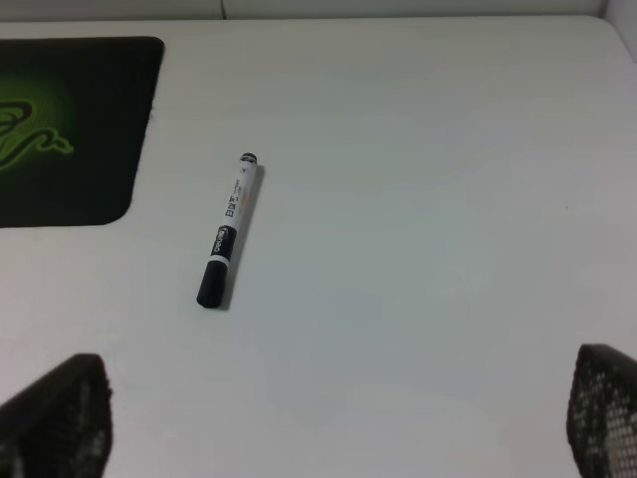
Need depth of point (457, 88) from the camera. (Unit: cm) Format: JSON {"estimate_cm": 55.5}
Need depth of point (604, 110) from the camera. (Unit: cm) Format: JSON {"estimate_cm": 53.3}
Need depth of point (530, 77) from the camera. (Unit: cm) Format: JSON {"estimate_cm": 56.2}
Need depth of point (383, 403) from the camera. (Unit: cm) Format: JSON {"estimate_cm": 37.3}
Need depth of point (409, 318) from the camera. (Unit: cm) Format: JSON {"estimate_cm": 40.9}
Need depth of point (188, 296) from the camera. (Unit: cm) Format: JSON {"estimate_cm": 42.3}
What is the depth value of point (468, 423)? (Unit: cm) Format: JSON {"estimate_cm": 36.5}
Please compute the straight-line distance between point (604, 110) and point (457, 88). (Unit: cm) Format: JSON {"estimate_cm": 12.8}
